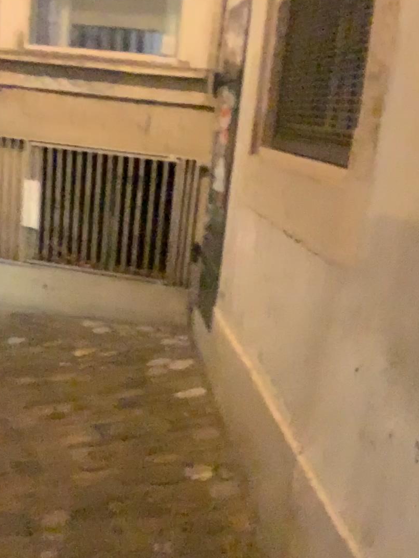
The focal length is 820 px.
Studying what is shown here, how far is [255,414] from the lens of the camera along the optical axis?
2.18 metres

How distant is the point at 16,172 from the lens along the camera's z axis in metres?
4.01

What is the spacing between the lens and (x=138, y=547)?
2035 mm

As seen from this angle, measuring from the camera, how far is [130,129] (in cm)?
383

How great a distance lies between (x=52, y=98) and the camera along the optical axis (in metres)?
3.89

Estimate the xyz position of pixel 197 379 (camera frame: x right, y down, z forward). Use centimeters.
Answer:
(-5, 39, 320)

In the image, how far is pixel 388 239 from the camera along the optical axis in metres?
1.40

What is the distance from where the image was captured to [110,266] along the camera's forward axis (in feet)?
13.0

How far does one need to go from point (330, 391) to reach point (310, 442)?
6.1 inches

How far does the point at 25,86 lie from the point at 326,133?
2.23 metres

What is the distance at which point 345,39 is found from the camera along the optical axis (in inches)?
78.4

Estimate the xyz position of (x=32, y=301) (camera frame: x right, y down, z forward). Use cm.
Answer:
(-87, 11, 404)

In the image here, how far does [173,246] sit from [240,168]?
3.51 feet

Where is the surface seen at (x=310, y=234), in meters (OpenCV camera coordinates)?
(0.23, -0.10, 1.87)

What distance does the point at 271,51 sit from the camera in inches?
107
